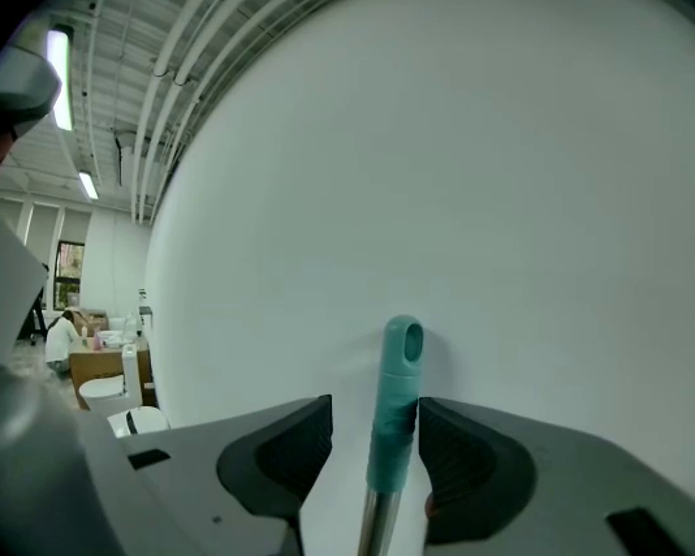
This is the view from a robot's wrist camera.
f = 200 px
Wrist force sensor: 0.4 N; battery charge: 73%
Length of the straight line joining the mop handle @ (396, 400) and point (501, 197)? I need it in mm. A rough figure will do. 138 mm
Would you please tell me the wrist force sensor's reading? The wrist force sensor reads 0.4 N.
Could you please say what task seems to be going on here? The gripper seems to be grasping or moving a teal-ended metal handle beside a white wall.
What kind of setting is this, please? An indoor room with exposed ceiling pipes
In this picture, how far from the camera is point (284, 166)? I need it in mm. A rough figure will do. 218 mm
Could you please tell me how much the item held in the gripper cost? I'm sorry, but the photo doesn't show what it cost, so I can't tell.
